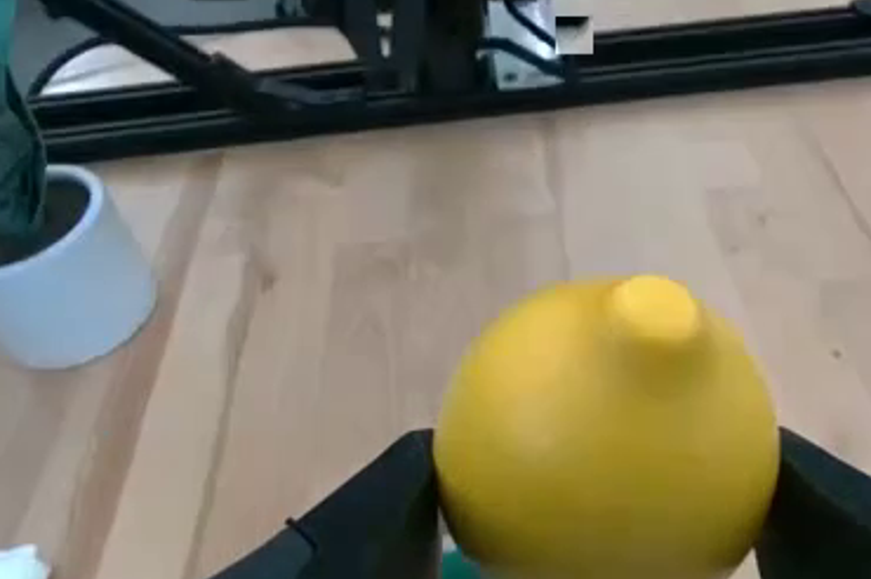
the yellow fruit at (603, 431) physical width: 41 millimetres
